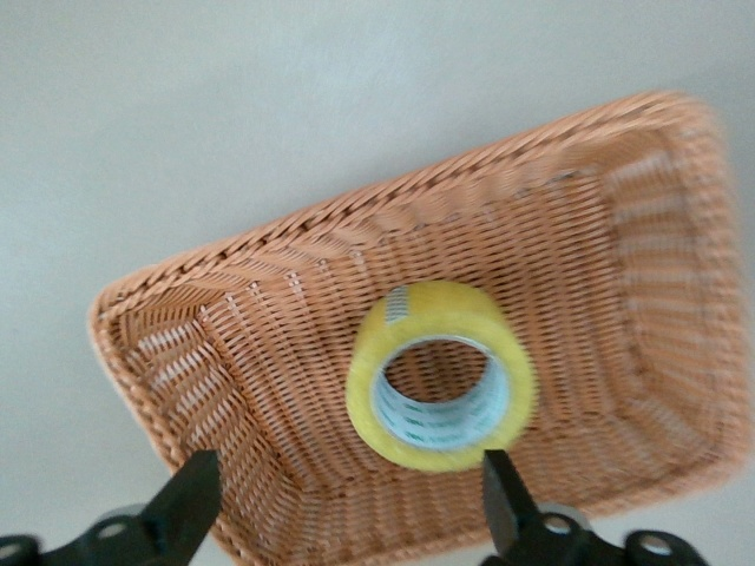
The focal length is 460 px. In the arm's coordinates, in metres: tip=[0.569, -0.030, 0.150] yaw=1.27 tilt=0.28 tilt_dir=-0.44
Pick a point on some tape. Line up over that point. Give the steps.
Tape: pixel (442, 375)
Going straight down, the gripper lands at: (370, 328)
Offset right in the image ≈ 0.047 m
Offset up in the image ≈ -0.058 m
Image right, in the arm's axes = (cos(yaw), sin(yaw)) = (cos(1.27), sin(1.27)) = (0.296, 0.955)
Image up, in the arm's axes = (-sin(yaw), cos(yaw)) = (-0.955, 0.296)
Move = offset right × image right + offset up × image up = 0.047 × (0.296, 0.955) + (-0.058) × (-0.955, 0.296) = (0.069, 0.028) m
New position = tip + move = (0.569, -0.030) + (0.069, 0.028) = (0.638, -0.002) m
Length of the move = √(0.069² + 0.028²) = 0.074 m
Lined up before moving (within 0.02 m)? 0.074 ≥ 0.02, so no
